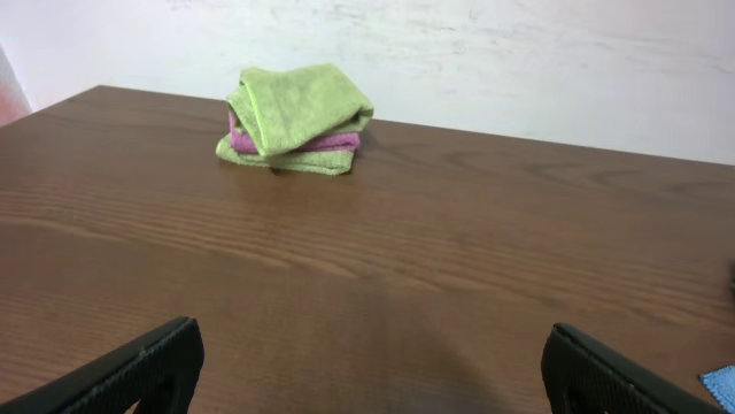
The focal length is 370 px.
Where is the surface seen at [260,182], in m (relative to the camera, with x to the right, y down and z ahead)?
(-0.132, -0.030, 0.446)

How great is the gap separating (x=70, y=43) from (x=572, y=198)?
851mm

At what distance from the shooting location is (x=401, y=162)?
20.03 inches

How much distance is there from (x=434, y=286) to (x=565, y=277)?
5.14 inches

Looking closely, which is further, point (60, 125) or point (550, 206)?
point (60, 125)

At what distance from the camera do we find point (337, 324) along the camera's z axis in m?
0.289

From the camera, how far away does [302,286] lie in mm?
318

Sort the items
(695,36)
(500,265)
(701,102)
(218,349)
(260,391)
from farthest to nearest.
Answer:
(701,102) → (695,36) → (500,265) → (218,349) → (260,391)

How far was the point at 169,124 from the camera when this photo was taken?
0.553 m

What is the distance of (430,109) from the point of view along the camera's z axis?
63.3cm

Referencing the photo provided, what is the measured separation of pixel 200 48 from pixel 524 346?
649 millimetres

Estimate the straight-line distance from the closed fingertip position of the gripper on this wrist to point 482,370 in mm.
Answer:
208

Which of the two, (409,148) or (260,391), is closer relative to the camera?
(260,391)

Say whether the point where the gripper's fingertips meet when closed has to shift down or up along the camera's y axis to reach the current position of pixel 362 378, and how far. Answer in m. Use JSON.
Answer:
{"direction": "down", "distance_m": 0.084}

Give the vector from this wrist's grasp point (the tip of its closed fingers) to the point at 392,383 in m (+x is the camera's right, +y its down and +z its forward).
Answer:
(0.016, 0.087, 0.159)

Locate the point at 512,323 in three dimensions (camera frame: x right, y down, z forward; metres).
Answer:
(0.116, 0.095, 0.303)

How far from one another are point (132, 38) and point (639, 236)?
80.8 centimetres

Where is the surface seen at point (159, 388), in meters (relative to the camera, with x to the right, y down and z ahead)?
(-0.046, 0.039, 0.080)

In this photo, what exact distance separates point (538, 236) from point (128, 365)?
40.1cm

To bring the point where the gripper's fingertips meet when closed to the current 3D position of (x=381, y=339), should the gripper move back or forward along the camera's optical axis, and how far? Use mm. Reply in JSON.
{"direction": "forward", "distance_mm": 187}

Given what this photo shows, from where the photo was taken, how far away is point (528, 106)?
60.7cm

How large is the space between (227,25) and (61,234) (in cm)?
41.3

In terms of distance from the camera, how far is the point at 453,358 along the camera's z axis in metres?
0.274

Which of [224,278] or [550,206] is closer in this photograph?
[224,278]

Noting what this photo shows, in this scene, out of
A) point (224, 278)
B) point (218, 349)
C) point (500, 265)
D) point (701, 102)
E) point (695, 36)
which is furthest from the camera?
point (701, 102)

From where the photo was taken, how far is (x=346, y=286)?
32.2 centimetres

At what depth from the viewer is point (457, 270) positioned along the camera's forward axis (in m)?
0.348
